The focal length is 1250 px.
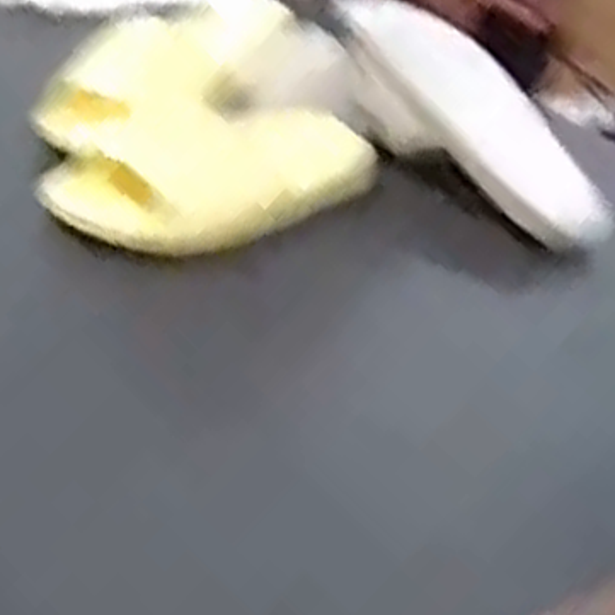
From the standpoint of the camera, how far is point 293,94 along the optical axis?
96.7cm

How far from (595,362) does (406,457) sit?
0.484 ft

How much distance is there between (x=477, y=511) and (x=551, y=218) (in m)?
0.22

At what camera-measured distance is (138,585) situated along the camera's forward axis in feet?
2.54

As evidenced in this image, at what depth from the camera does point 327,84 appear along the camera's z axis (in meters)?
0.98

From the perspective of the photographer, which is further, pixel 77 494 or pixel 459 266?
pixel 459 266

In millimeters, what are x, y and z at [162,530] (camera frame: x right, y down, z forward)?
(-91, 141, 780)

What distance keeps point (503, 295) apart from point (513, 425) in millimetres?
99

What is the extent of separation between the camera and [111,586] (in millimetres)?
770

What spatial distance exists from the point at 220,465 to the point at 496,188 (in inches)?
11.47

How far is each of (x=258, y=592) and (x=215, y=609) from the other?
29 mm

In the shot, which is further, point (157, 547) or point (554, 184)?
point (554, 184)

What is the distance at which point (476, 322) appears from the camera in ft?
2.85

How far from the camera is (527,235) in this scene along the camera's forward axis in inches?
35.85

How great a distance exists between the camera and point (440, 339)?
856 millimetres

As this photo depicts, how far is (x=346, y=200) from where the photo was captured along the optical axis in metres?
0.90

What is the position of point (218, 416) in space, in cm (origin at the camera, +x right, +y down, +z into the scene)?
(-5.7, 7.0, 79.7)

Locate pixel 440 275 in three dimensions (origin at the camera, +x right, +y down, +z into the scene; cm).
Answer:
(9.1, -2.2, 88.3)

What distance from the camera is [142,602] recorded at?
77.4 centimetres

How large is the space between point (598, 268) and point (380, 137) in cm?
18.8
